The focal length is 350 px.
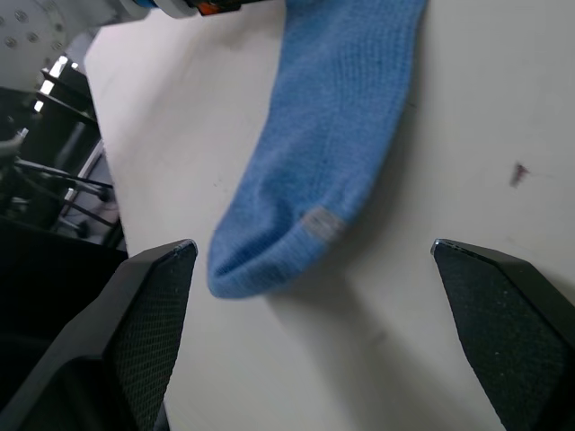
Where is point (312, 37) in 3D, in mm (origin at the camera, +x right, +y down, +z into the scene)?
(12, -89, 173)

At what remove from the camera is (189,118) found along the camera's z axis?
9.72 inches

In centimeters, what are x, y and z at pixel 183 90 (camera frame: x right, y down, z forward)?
(-8.0, -9.7, 27.0)

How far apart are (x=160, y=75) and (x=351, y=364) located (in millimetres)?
300

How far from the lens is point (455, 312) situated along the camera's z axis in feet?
0.292

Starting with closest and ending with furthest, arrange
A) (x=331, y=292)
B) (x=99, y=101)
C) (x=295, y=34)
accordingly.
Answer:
(x=331, y=292)
(x=295, y=34)
(x=99, y=101)

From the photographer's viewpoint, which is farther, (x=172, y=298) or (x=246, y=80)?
(x=246, y=80)

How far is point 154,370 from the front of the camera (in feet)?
0.235

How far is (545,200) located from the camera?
0.090 meters

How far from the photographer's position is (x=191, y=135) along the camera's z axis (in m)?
0.235

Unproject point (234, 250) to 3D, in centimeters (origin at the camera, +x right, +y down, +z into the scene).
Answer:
(-1.9, 1.3, 12.8)

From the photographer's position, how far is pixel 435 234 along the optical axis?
10.4 centimetres

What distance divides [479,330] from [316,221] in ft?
0.182

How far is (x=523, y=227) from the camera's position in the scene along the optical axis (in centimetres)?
9.1

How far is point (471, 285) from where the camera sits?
0.083m

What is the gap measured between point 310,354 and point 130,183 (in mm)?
225

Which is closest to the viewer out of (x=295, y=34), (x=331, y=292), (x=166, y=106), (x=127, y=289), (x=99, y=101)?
(x=127, y=289)

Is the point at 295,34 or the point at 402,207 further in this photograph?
the point at 295,34

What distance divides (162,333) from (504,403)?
7.2 cm

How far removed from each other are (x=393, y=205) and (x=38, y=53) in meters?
0.252

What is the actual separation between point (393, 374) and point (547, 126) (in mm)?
81

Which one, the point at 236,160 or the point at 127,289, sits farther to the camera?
the point at 236,160

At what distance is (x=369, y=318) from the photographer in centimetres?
10.9
